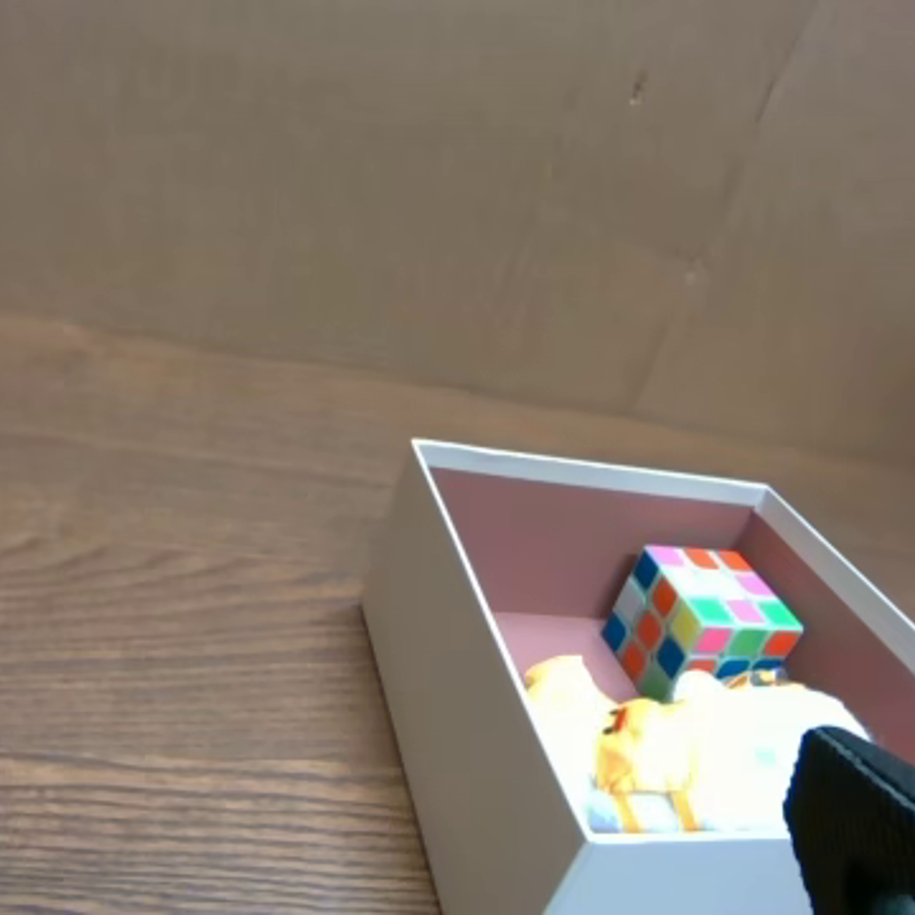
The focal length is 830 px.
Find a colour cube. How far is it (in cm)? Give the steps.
Position in the image: (702, 618)
Edge pixels: (605, 638), (771, 591)
Apparent span = √((771 - 605)² + (638 - 591)²) = 173 px
Physical span ≈ 8.1 cm
Depth = focal length × physical span / apparent span = 830 × 8.1 / 173 = 38.9 cm
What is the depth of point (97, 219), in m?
0.538
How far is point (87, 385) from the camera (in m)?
0.504
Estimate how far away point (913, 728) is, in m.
0.318
